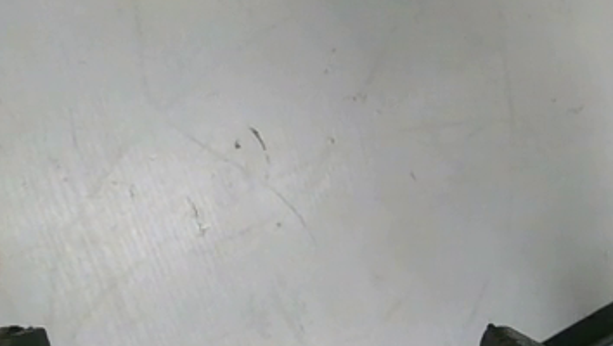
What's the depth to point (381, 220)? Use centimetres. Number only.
55.2
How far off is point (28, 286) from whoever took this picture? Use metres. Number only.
0.435
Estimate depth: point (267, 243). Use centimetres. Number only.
50.9
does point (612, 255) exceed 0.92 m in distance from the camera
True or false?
False
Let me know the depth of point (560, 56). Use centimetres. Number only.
64.2
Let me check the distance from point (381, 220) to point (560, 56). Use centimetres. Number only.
22.1
